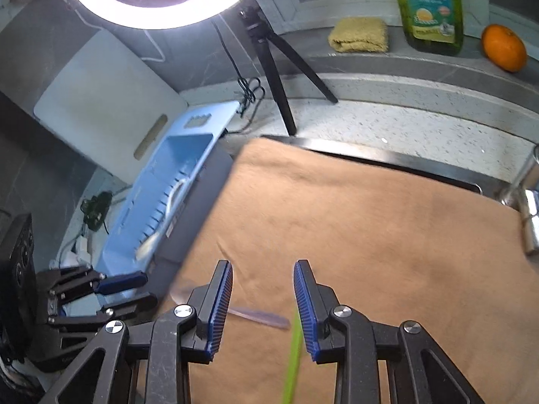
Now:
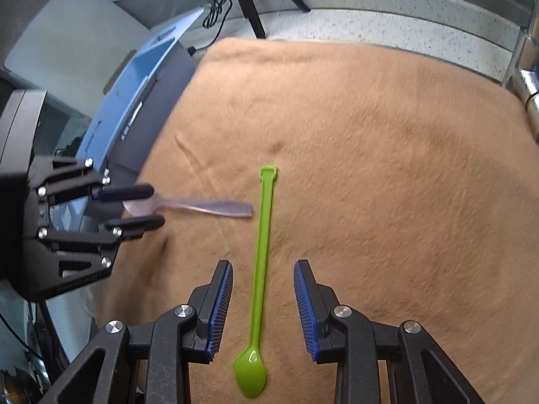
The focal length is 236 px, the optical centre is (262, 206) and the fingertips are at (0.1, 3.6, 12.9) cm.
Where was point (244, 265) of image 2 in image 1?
[281, 362]
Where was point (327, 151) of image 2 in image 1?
[350, 283]
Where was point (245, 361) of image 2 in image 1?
out of view
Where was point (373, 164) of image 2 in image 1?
[385, 295]
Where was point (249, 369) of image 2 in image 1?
out of view
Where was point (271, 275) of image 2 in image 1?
[301, 370]
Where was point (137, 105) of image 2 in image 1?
[181, 206]
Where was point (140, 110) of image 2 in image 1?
[183, 210]
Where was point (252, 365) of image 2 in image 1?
out of view
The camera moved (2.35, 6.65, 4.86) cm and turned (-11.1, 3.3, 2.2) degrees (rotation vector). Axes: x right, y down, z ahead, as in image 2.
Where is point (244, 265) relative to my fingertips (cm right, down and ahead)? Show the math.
Same point in image 1: (281, 362)
Lens distortion: too large to triangulate
Depth ≈ 16.6 cm
Right of the camera ≈ -1.3 cm
Down from the camera ≈ 4.3 cm
Offset = (right, down, depth) - fingertips = (-1.3, 4.3, 16.6) - (0.1, 3.6, 12.9) = (-1.4, 0.7, 3.7) cm
Between the fingers? no
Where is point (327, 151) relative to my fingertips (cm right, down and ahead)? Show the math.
Same point in image 1: (350, 283)
Lens distortion: too large to triangulate
Depth ≈ 16.1 cm
Right of the camera ≈ 4.7 cm
Down from the camera ≈ -3.9 cm
Offset = (right, down, depth) - fingertips = (4.7, -3.9, 16.1) - (0.1, 3.6, 12.9) = (4.6, -7.5, 3.2) cm
Between the fingers? no
